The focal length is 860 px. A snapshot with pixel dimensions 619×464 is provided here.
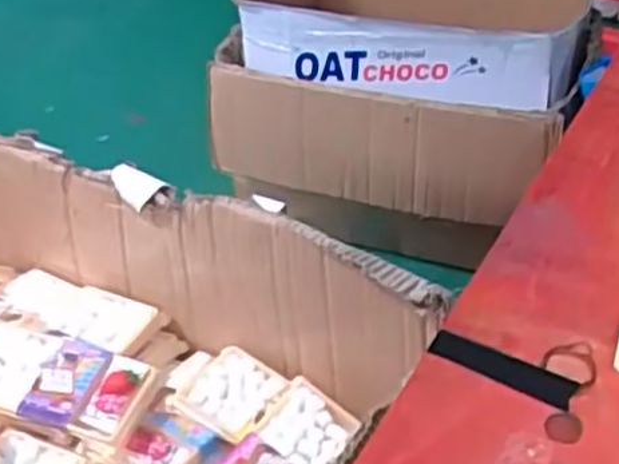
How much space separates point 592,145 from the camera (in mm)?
527

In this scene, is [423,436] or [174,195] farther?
[174,195]

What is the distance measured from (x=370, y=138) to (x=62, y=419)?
891mm

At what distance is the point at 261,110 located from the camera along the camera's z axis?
4.833 ft

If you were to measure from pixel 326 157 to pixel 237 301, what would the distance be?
0.812 m

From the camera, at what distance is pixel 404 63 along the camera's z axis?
1399 mm

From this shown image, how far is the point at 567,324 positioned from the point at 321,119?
1.046 m

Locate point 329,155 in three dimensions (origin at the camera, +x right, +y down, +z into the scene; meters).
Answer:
(0.034, -0.129, 1.450)

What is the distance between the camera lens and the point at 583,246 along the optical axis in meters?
0.449

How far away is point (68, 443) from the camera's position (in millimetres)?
612

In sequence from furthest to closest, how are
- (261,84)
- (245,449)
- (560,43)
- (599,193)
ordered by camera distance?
(261,84) → (560,43) → (245,449) → (599,193)

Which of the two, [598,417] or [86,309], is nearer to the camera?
[598,417]

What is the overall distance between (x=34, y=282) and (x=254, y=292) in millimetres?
226

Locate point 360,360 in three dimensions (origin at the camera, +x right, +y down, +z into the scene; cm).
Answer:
(3.7, 9.2, 62.3)

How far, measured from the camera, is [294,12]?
144.1 cm

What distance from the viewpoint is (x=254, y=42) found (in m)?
1.524

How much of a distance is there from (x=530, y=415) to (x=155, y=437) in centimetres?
33.3

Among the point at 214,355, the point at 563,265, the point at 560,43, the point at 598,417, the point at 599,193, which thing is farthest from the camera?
the point at 560,43

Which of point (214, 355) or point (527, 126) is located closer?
point (214, 355)

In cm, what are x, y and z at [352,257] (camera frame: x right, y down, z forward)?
(2.7, 1.6, 54.6)

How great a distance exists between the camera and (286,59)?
1514mm

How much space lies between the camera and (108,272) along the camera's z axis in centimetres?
73.3

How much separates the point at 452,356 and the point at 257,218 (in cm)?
24.7
